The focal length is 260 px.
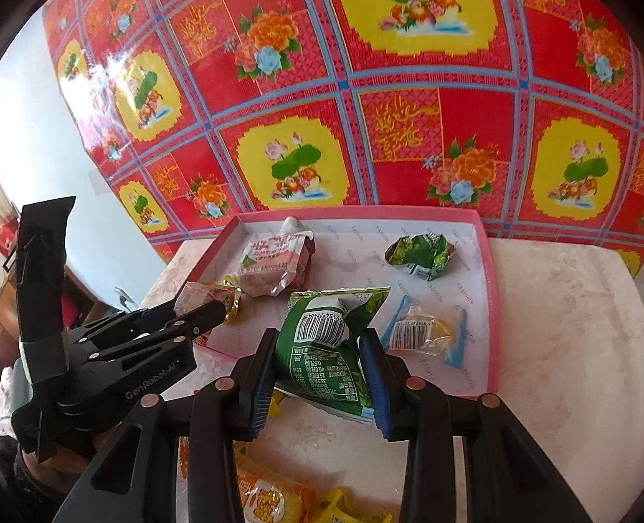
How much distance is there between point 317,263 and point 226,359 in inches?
4.93

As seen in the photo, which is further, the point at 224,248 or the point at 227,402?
the point at 224,248

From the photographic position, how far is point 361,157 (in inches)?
8.42

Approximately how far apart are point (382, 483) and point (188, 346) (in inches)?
5.46

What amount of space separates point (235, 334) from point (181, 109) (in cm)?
23.9

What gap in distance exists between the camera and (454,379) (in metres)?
0.14

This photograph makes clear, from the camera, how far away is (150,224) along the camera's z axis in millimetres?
373

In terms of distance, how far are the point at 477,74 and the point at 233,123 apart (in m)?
0.22

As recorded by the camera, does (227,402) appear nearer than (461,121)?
Yes

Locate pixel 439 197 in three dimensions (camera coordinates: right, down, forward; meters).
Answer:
(0.110, -0.061, 0.218)

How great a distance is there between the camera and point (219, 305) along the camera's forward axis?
0.17 metres

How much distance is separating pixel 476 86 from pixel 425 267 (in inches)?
5.99

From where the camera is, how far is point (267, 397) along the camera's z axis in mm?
81

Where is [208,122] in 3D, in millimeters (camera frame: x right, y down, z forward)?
(-117, -144, 217)

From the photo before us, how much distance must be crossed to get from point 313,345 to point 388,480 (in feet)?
0.36

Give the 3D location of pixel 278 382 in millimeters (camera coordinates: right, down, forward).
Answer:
(-18, 50, 96)

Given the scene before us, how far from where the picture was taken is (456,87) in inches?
5.51

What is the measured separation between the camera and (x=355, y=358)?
97mm

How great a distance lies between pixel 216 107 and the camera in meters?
0.20

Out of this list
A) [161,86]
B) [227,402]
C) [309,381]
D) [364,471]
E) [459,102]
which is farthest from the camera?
[161,86]

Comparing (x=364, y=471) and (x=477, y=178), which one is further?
(x=477, y=178)

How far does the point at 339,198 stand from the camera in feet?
0.84

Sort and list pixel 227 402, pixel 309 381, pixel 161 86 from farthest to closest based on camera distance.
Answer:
1. pixel 161 86
2. pixel 309 381
3. pixel 227 402
